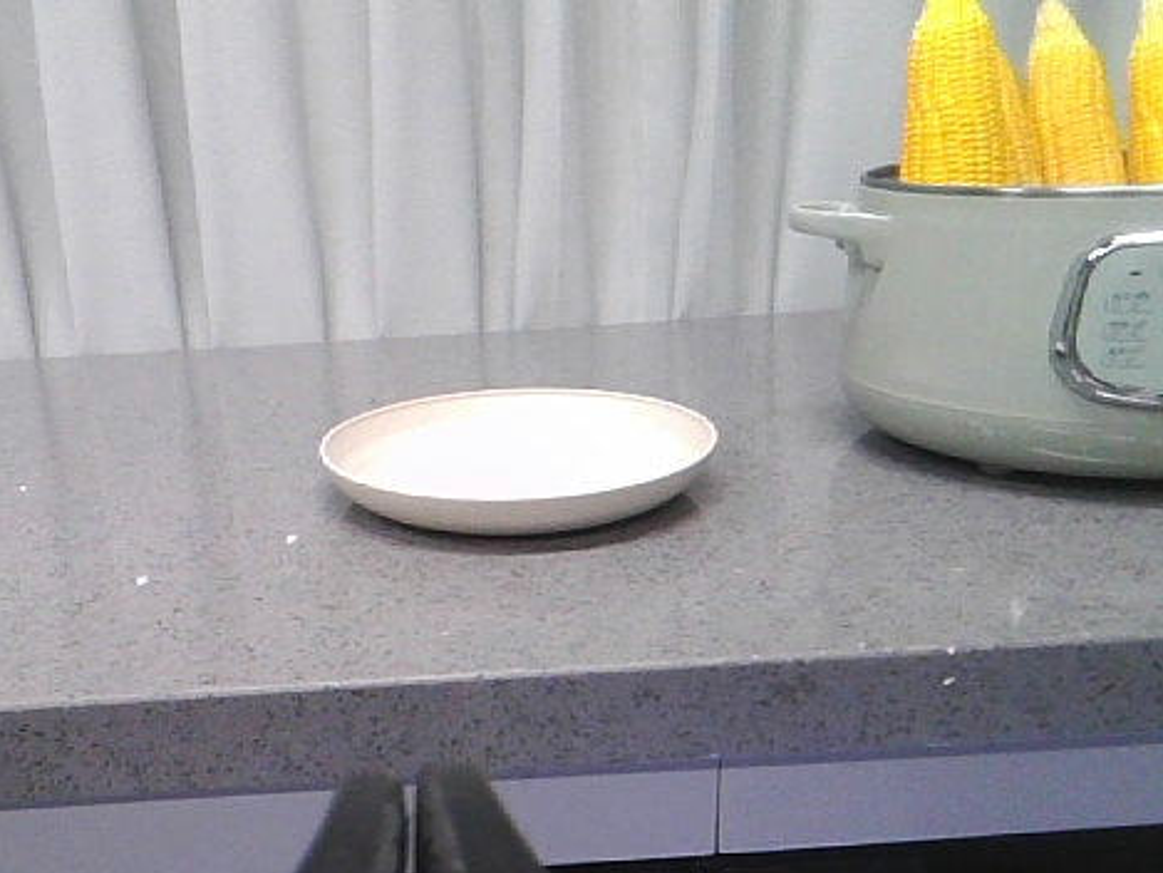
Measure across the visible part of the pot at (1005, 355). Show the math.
Actual size ~ 12.4 cm
Endpoints: (999, 467), (1015, 190)
Size in pixels = sqrt((1015 - 999)**2 + (467 - 190)**2) = 277 px
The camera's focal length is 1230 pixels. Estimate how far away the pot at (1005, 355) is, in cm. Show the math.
Distance from the camera = focal length * actual size / size in pixels = 1230 * 12.4 / 277 = 55.1 cm
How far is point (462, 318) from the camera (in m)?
1.038
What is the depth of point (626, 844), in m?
0.471
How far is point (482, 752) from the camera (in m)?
0.444
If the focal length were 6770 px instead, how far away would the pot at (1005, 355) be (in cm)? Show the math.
Distance from the camera = focal length * actual size / size in pixels = 6770 * 12.4 / 277 = 303.1 cm
